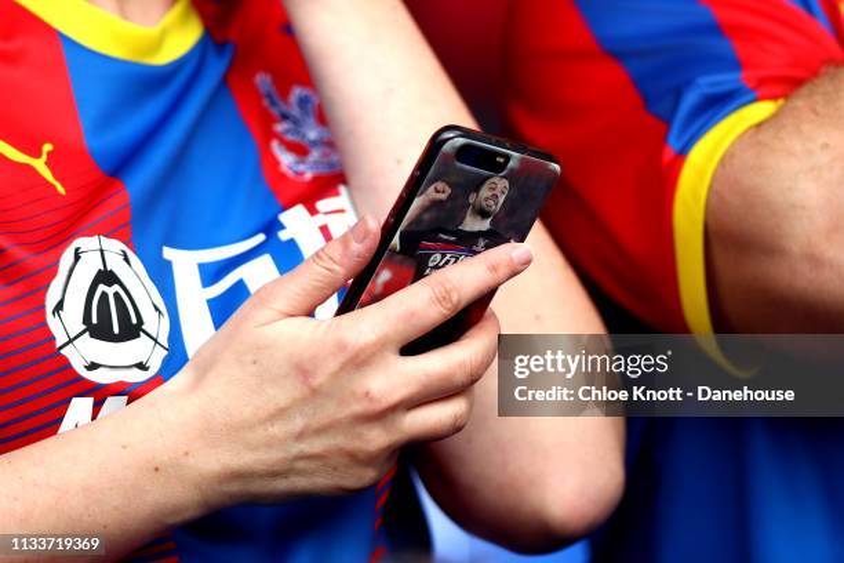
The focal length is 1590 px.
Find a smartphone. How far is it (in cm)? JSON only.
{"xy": [454, 220], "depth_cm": 71.1}
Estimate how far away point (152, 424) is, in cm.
71.2
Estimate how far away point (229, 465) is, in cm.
71.5
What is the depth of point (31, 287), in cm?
74.7
